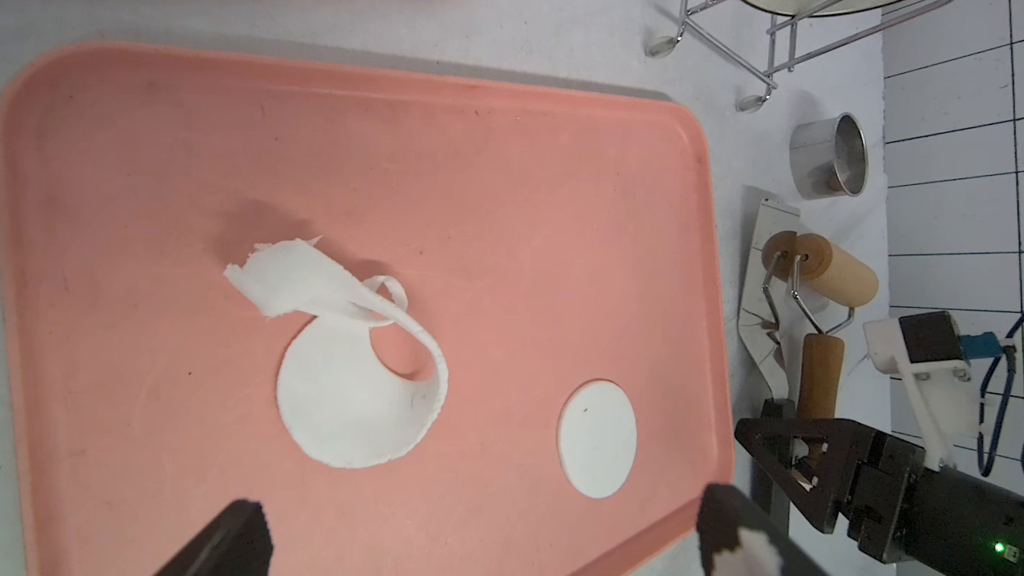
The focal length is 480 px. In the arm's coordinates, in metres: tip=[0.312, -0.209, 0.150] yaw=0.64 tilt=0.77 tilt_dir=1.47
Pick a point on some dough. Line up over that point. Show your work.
Dough: pixel (352, 406)
Spot straight below the gripper: (284, 388)
Error right in the picture ≈ 0.029 m
Error up in the picture ≈ -0.010 m
Picture right, in the arm's axes = (cos(yaw), sin(yaw)) = (cos(0.64), sin(0.64)) = (0.802, 0.597)
Picture up, in the arm's axes = (-sin(yaw), cos(yaw)) = (-0.597, 0.802)
Move = error right · picture right + error up · picture up = 0.029 · (0.802, 0.597) + (-0.010) · (-0.597, 0.802) = (0.029, 0.009) m
New position = tip + move = (0.312, -0.209) + (0.029, 0.009) = (0.341, -0.200) m
Distance to move = √(0.029² + 0.009²) = 0.030 m
Lined up to begin with (within 0.02 m)? 0.030 ≥ 0.02, so no
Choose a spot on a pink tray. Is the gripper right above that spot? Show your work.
Pink tray: pixel (495, 166)
Spot straight below the gripper: (284, 388)
Error right in the picture ≈ 0.110 m
Error up in the picture ≈ 0.100 m
Picture right, in the arm's axes = (cos(yaw), sin(yaw)) = (cos(0.64), sin(0.64)) = (0.802, 0.597)
Picture up, in the arm's axes = (-sin(yaw), cos(yaw)) = (-0.597, 0.802)
Move = error right · picture right + error up · picture up = 0.110 · (0.802, 0.597) + 0.100 · (-0.597, 0.802) = (0.029, 0.146) m
New position = tip + move = (0.312, -0.209) + (0.029, 0.146) = (0.341, -0.063) m
Distance to move = √(0.029² + 0.146²) = 0.149 m
Lined up (within 0.02 m)? 0.149 ≥ 0.02, so no
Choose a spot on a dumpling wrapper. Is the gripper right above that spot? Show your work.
Dumpling wrapper: pixel (596, 439)
Spot straight below the gripper: (284, 388)
Error right in the picture ≈ 0.185 m
Error up in the picture ≈ -0.049 m
Picture right, in the arm's axes = (cos(yaw), sin(yaw)) = (cos(0.64), sin(0.64)) = (0.802, 0.597)
Picture up, in the arm's axes = (-sin(yaw), cos(yaw)) = (-0.597, 0.802)
Move = error right · picture right + error up · picture up = 0.185 · (0.802, 0.597) + (-0.049) · (-0.597, 0.802) = (0.178, 0.071) m
New position = tip + move = (0.312, -0.209) + (0.178, 0.071) = (0.490, -0.138) m
Distance to move = √(0.178² + 0.071²) = 0.192 m
Lined up (within 0.02 m)? 0.192 ≥ 0.02, so no
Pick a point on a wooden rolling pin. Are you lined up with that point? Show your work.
Wooden rolling pin: pixel (830, 270)
Spot straight below the gripper: (284, 388)
Error right in the picture ≈ 0.413 m
Error up in the picture ≈ 0.046 m
Picture right, in the arm's axes = (cos(yaw), sin(yaw)) = (cos(0.64), sin(0.64)) = (0.802, 0.597)
Picture up, in the arm's axes = (-sin(yaw), cos(yaw)) = (-0.597, 0.802)
Move = error right · picture right + error up · picture up = 0.413 · (0.802, 0.597) + 0.046 · (-0.597, 0.802) = (0.304, 0.283) m
New position = tip + move = (0.312, -0.209) + (0.304, 0.283) = (0.616, 0.074) m
Distance to move = √(0.304² + 0.283²) = 0.415 m
Lined up (within 0.02 m)? 0.415 ≥ 0.02, so no
